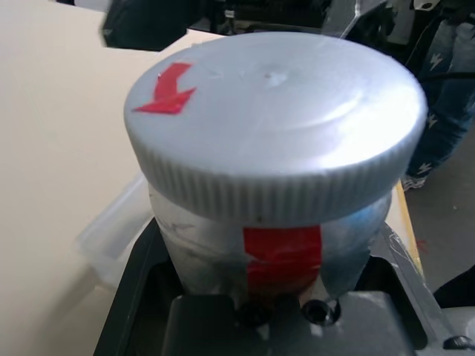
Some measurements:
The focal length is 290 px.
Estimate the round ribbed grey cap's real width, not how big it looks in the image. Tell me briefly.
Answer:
The round ribbed grey cap: about 2.2 inches.
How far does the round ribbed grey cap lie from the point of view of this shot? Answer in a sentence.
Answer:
It's roughly 2.2 inches from the lens.
